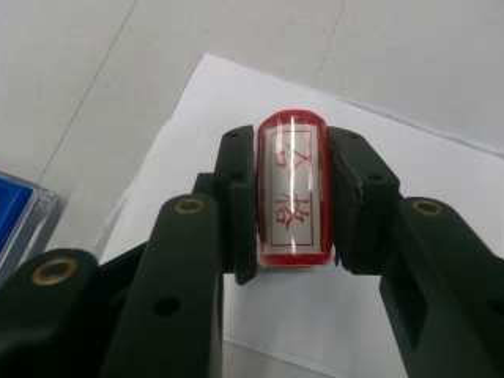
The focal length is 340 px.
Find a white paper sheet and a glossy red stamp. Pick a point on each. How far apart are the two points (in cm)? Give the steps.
White paper sheet: pixel (421, 181), depth ~ 14.3 cm
Glossy red stamp: pixel (292, 191), depth ~ 10.1 cm
Difference in the image plane ~ 5.8 cm
Depth difference = 14.3 - 10.1 = 4.2 cm
Total distance = sqrt(difference in the image plane**2 + depth difference**2) = sqrt(5.8**2 + 4.2**2) = 7.2 cm
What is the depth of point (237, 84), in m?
0.148
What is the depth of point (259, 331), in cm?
12.5
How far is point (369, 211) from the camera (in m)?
0.084
